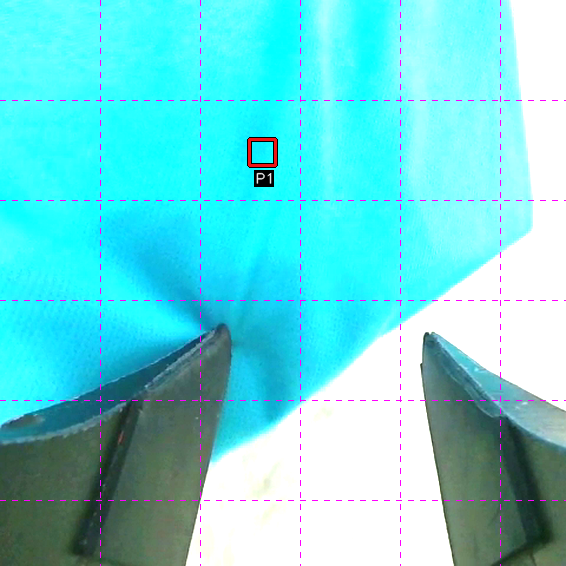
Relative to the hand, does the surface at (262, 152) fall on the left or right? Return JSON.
{"answer": "left"}
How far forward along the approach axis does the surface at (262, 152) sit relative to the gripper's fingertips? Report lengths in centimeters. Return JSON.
{"answer_cm": 3.9}
